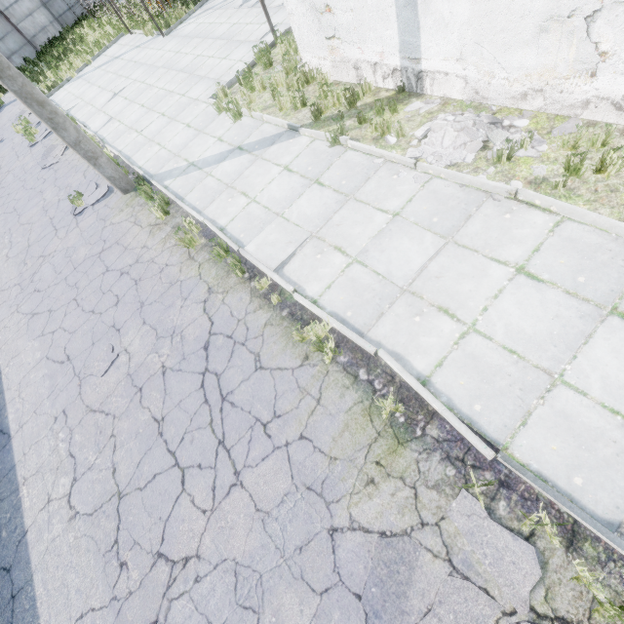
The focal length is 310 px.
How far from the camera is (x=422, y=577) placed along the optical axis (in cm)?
300

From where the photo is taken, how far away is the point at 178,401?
16.2 feet

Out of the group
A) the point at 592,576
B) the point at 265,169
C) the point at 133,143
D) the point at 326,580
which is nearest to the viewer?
the point at 592,576

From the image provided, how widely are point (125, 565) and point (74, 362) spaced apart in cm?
395

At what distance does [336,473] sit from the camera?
367 centimetres

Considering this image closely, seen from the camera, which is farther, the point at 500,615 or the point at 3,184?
the point at 3,184

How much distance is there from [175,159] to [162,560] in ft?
29.8

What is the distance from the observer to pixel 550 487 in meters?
2.97

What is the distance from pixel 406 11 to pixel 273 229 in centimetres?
434

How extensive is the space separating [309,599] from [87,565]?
3.21m

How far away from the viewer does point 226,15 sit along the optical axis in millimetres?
13258

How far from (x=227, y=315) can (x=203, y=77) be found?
1019 cm

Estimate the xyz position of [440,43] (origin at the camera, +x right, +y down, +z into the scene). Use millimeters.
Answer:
(2206, -4621, 5367)

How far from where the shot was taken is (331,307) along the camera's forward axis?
187 inches

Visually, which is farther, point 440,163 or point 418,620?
point 440,163

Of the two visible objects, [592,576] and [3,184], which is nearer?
[592,576]

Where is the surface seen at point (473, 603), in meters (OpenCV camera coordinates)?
(1.44, 2.60, 2.79)

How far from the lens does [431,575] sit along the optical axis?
9.78ft

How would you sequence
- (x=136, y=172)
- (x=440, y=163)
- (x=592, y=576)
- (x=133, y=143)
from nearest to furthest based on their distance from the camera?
(x=592, y=576) < (x=440, y=163) < (x=136, y=172) < (x=133, y=143)

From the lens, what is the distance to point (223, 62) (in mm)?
10867

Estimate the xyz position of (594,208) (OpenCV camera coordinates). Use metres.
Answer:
(3.66, -1.35, 4.05)

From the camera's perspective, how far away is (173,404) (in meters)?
4.95

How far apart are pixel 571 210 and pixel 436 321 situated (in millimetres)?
2226
